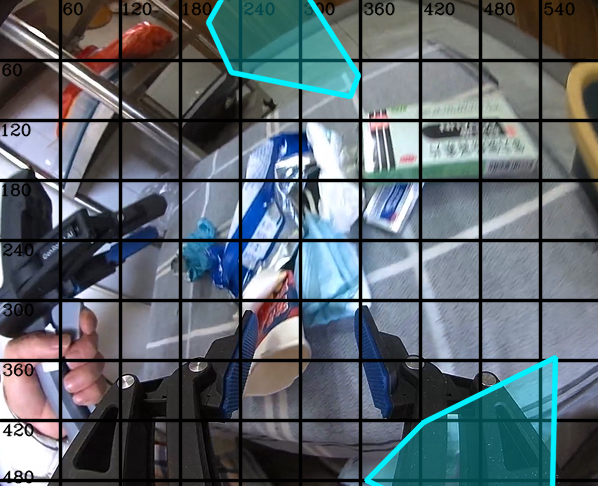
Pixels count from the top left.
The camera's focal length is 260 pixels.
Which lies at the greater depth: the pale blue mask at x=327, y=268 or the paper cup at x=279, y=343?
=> pale blue mask
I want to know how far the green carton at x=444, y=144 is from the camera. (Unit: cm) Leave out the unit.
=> 13.9
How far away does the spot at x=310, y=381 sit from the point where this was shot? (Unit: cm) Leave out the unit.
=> 15.7
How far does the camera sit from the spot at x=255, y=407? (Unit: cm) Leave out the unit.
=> 17.1
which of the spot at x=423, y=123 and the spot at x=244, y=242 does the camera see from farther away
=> spot at x=244, y=242
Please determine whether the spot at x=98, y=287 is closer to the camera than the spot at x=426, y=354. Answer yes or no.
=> No.
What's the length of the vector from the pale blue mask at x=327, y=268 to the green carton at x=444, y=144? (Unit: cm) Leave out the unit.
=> 11.4
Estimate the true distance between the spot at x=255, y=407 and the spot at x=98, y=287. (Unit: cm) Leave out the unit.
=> 58.0
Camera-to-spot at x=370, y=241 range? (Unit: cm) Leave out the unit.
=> 17.9
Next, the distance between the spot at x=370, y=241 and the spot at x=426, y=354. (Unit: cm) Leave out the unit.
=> 8.8
